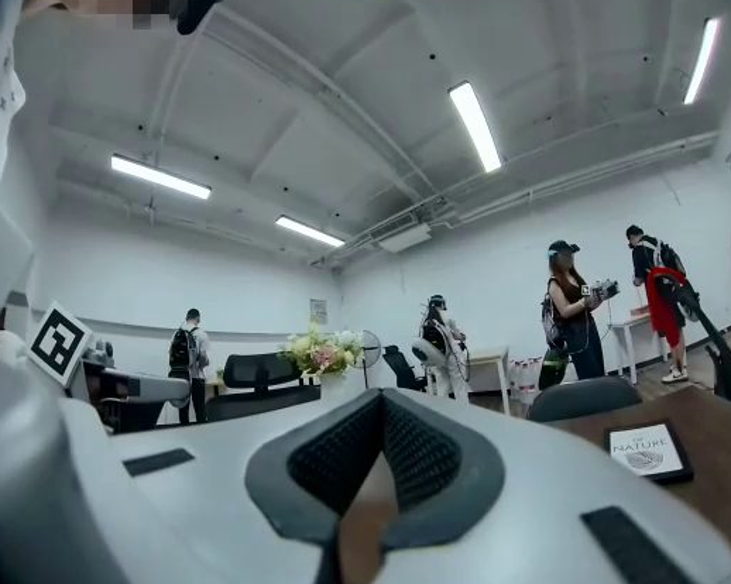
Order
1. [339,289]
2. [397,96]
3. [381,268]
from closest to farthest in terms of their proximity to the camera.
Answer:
1. [397,96]
2. [381,268]
3. [339,289]

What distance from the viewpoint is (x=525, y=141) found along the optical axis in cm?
224.4

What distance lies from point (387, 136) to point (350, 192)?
3.759ft

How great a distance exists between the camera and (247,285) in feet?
11.203

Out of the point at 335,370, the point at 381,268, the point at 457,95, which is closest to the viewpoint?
the point at 335,370

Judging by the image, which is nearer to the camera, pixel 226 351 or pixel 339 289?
pixel 226 351

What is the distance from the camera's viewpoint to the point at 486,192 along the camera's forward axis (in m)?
2.881

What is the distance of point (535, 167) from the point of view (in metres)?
2.358

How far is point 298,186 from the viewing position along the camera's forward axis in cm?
288.2

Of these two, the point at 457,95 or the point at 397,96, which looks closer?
the point at 457,95

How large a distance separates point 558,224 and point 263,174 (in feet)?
13.692

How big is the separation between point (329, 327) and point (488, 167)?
3987mm

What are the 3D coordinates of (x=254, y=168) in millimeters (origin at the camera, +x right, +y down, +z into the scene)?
(-1469, -1575, 2400)

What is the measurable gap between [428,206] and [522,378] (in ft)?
9.294

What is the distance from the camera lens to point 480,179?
2701 millimetres

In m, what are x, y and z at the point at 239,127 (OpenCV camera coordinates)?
(-1.430, -1.766, 1.826)

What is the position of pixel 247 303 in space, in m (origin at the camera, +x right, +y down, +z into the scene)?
(-1.951, 0.207, 3.352)

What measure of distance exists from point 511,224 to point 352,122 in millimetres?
2663

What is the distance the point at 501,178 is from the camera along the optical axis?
8.843ft

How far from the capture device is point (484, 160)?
1.843 metres

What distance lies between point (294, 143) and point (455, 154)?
7.153ft

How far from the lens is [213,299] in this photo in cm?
297.1

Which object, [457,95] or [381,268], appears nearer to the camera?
[457,95]
